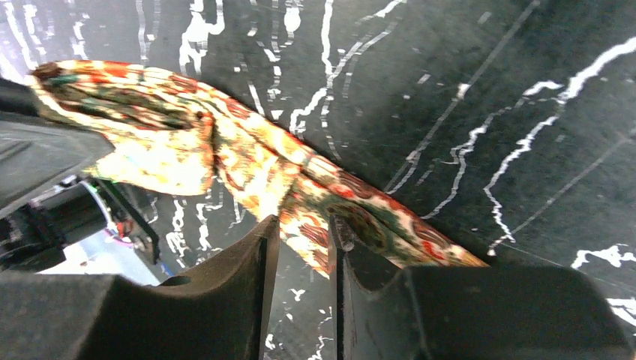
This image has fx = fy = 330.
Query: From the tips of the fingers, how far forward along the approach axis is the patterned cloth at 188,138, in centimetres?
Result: 4.6 cm from the fingertips.
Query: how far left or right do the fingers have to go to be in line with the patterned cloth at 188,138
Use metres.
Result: 0.060 m to the left, approximately.
